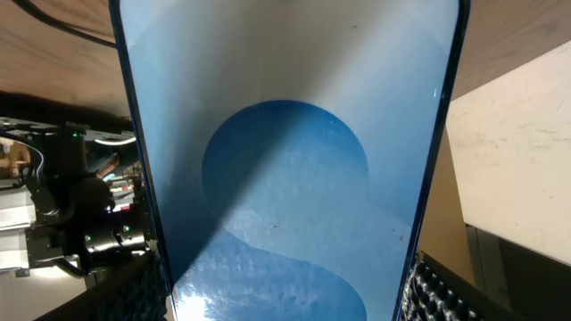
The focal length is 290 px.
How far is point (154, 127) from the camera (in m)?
0.071
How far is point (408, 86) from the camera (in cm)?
6.4
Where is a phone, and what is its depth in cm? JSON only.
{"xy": [290, 90], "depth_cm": 6.5}
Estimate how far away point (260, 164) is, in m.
0.071
